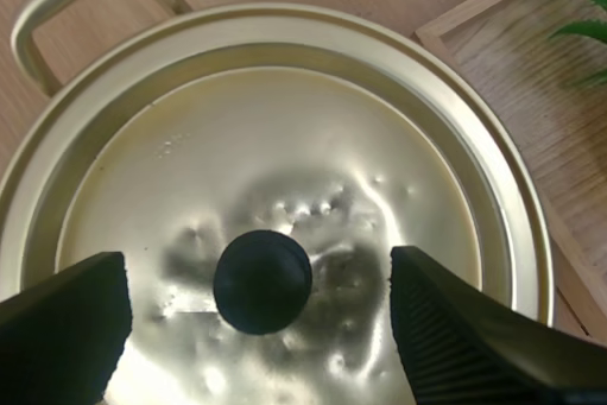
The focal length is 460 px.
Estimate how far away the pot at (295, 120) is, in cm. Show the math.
True span ~ 17.0 cm
Opposite edges: (0, 188), (550, 269)
Span in the image = sqrt((550 - 0)**2 + (269 - 188)**2) = 556 px
Depth = focal length * true span / span in the image = 460 * 17.0 / 556 = 14.1 cm
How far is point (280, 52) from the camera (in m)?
0.149
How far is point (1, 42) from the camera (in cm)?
22.1
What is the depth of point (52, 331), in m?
0.086
